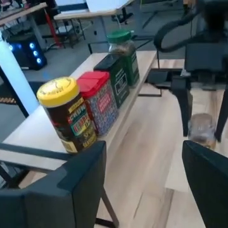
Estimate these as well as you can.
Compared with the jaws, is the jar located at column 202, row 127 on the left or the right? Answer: right
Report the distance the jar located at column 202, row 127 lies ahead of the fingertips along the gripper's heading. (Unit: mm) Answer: 187
